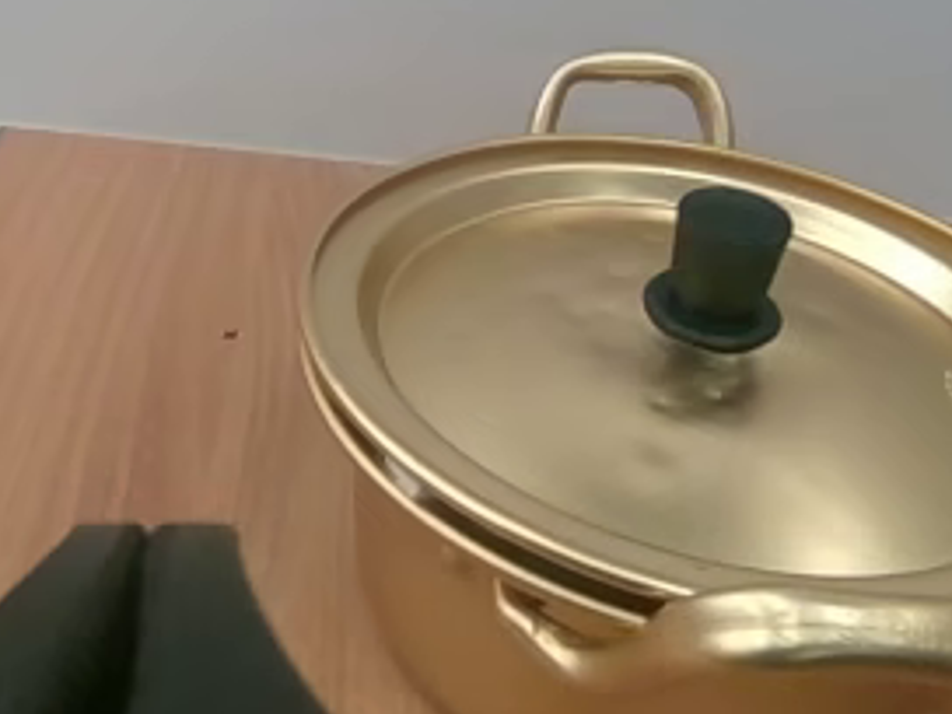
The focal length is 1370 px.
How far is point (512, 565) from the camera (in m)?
0.227
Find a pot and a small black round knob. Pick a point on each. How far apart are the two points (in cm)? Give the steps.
Pot: at (736, 456), depth ~ 24.7 cm
Small black round knob: at (712, 295), depth ~ 27.0 cm
Difference across the image ~ 2.8 cm
Depth difference = 27.0 - 24.7 = 2.3 cm
Distance = sqrt(difference across the image**2 + depth difference**2) = sqrt(2.8**2 + 2.3**2) = 3.6 cm
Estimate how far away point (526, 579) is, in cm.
22.5
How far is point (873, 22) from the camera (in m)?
0.454
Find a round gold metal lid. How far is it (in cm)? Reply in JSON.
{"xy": [929, 435], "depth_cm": 25.9}
